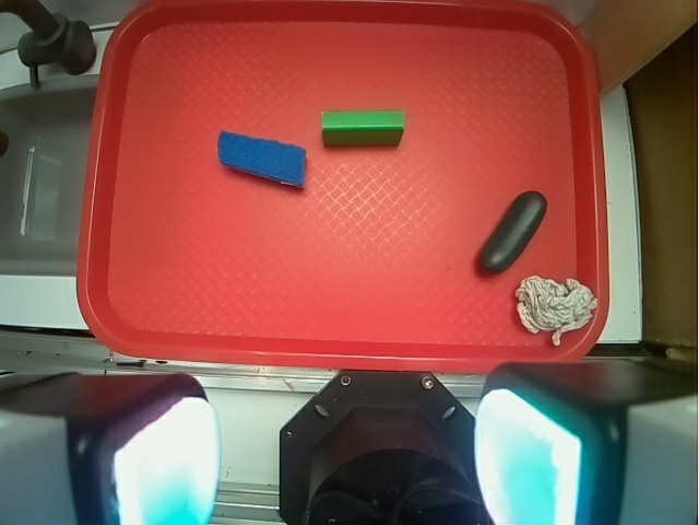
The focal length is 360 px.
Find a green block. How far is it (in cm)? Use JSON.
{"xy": [363, 128], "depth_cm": 26.5}
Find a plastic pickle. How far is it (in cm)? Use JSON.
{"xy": [512, 232], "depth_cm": 26.2}
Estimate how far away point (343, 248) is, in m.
0.283
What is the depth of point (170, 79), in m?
0.293
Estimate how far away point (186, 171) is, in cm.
28.7
